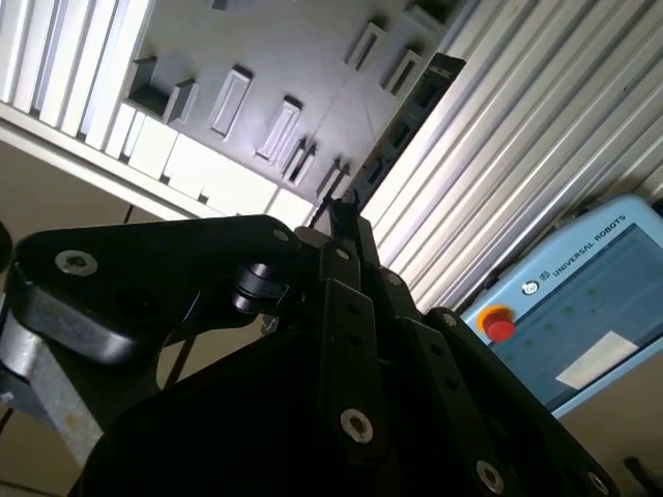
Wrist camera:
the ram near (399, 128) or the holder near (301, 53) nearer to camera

The ram

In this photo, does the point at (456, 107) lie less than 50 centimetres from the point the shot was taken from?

Yes

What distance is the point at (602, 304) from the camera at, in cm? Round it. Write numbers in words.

Forty-three centimetres

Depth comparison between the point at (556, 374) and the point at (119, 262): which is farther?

The point at (556, 374)

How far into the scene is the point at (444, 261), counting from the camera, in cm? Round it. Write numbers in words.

Forty-four centimetres

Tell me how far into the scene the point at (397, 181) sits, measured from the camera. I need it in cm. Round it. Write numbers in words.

Thirty-nine centimetres

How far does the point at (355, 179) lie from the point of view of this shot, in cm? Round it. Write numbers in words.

Seventeen centimetres

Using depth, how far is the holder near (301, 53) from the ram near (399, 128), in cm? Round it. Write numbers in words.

Twenty-two centimetres

